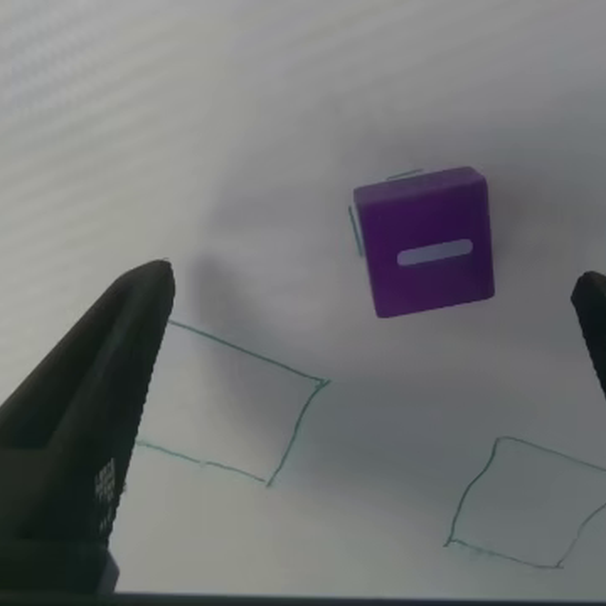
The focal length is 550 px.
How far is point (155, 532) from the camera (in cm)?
18.2
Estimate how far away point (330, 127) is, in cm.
12.9
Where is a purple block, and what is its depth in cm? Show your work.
Location: (423, 212)
Opposite edges: (365, 253), (488, 230)
Span in the image = sqrt((488 - 365)^2 + (253 - 230)^2) = 125 px
Real span ≈ 2.8 cm
Distance from the camera = focal length * real span / span in the image = 550 * 2.8 / 125 = 12.3 cm
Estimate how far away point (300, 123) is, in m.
0.128
